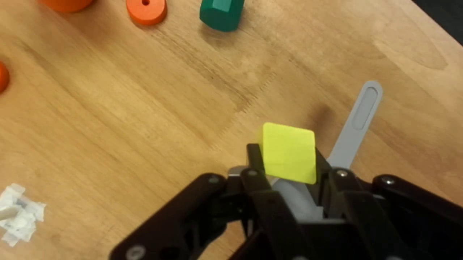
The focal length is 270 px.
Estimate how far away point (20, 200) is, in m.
0.24
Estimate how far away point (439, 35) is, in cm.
29.8
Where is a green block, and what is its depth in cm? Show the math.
Pixel: (219, 11)
Edge pixels: (199, 15), (240, 15)
Span in the image = 240 - 199 = 41 px
True span ≈ 3.8 cm
Depth = focal length × true span / span in the image = 270 × 3.8 / 41 = 25.0 cm
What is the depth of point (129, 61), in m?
0.26
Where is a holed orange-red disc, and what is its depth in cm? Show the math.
Pixel: (145, 17)
Edge pixels: (128, 12), (166, 12)
Span in the image = 166 - 128 = 38 px
True span ≈ 3.5 cm
Depth = focal length × true span / span in the image = 270 × 3.5 / 38 = 24.9 cm
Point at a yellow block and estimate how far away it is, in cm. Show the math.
Pixel: (287, 142)
Edge pixels: (260, 147), (315, 158)
Span in the image = √((315 - 260)² + (158 - 147)²) = 56 px
True span ≈ 3.1 cm
Depth = focal length × true span / span in the image = 270 × 3.1 / 56 = 14.9 cm
